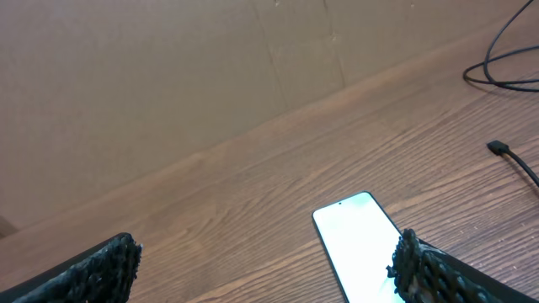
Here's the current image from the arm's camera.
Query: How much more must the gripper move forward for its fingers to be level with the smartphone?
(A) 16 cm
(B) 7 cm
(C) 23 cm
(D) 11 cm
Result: (A) 16 cm
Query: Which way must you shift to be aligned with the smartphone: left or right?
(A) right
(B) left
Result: (A) right
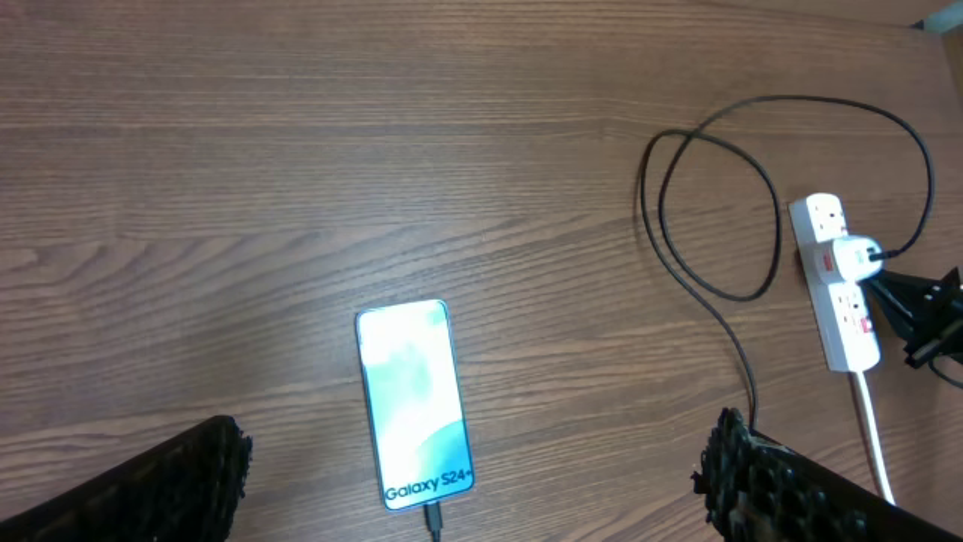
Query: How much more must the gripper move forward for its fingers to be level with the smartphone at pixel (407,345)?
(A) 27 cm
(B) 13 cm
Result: (A) 27 cm
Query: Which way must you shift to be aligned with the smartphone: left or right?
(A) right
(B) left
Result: (B) left
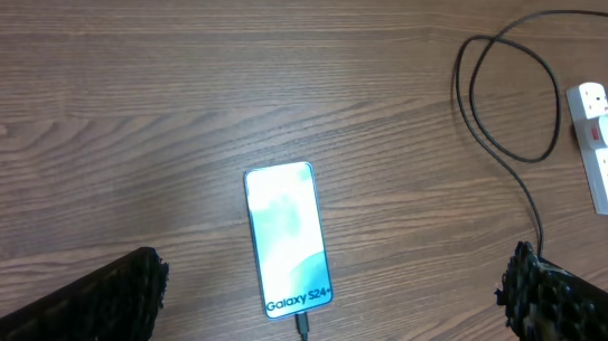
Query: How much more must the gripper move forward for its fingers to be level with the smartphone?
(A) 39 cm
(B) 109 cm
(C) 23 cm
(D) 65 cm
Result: (C) 23 cm
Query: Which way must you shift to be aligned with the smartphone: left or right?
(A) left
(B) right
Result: (A) left
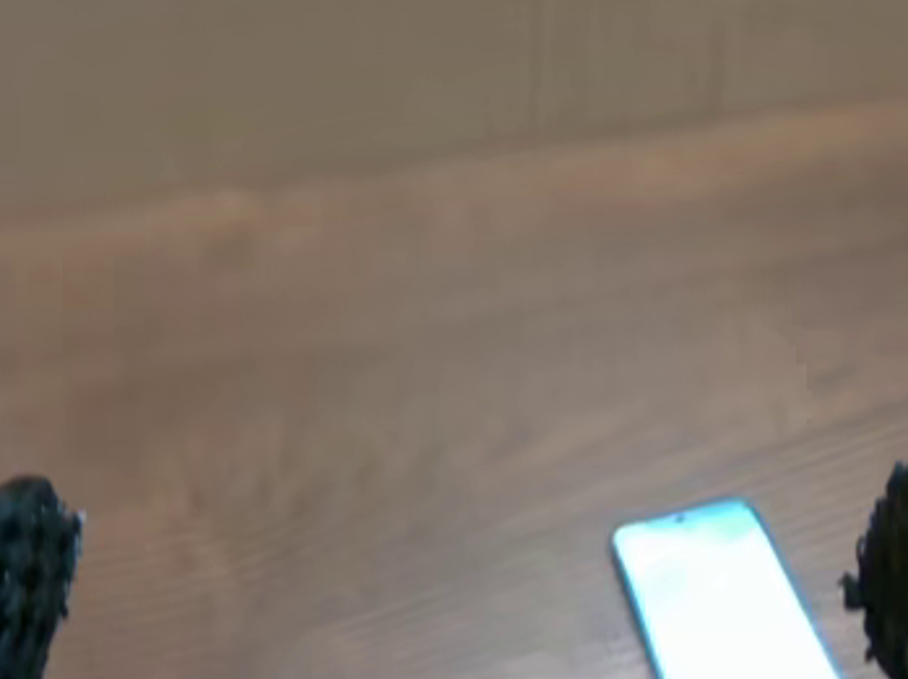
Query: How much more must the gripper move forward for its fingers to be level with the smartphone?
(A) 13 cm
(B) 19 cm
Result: (B) 19 cm
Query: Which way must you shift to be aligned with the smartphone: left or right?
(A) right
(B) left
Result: (A) right
